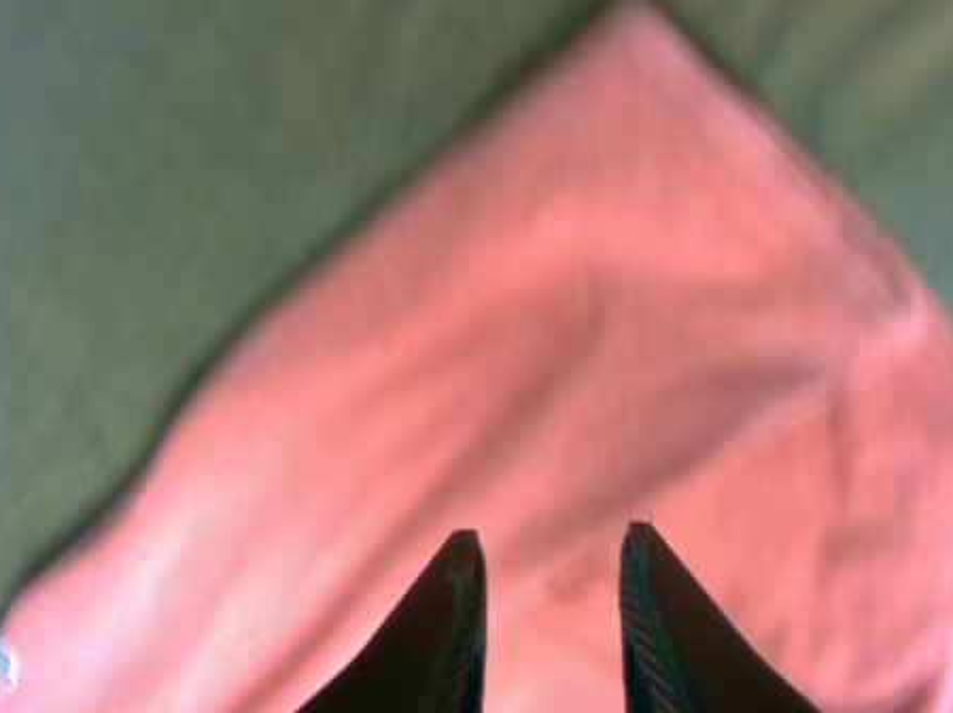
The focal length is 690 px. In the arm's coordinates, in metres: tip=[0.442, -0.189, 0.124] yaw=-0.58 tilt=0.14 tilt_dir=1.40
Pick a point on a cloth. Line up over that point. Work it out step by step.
Cloth: pixel (622, 334)
Going straight down, the gripper lands at: (573, 316)
Gap right in the image: about 0.015 m
Gap up in the image: about -0.005 m
Image right, in the arm's axes = (cos(yaw), sin(yaw)) = (cos(-0.58), sin(-0.58)) = (0.836, -0.548)
Image up, in the arm's axes = (-sin(yaw), cos(yaw)) = (0.548, 0.836)
Move = gap right * image right + gap up * image up = 0.015 * (0.836, -0.548) + (-0.005) * (0.548, 0.836) = (0.010, -0.012) m
New position = tip + move = (0.442, -0.189) + (0.010, -0.012) = (0.452, -0.201) m
Distance to move = sqrt(0.010^2 + (-0.012)^2) = 0.016 m
Lined up before moving (within 0.02 m)? 0.016 < 0.02, so yes
